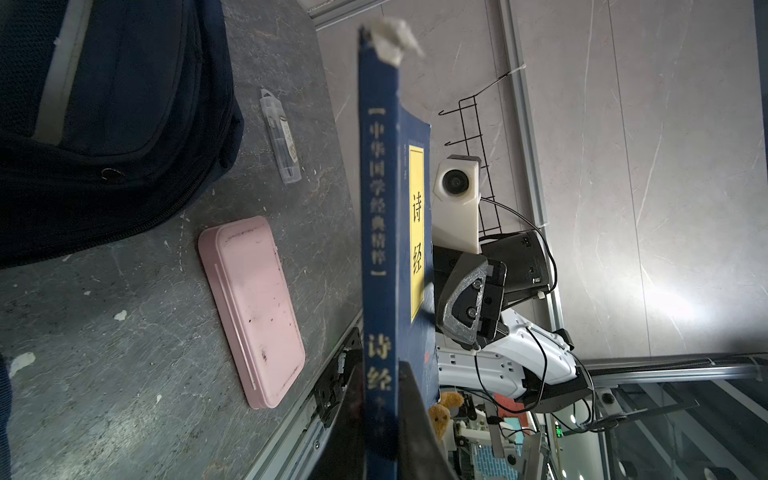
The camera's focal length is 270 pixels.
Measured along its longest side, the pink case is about 20 cm.
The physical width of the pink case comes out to 9 cm.
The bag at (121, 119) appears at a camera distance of 18 cm.
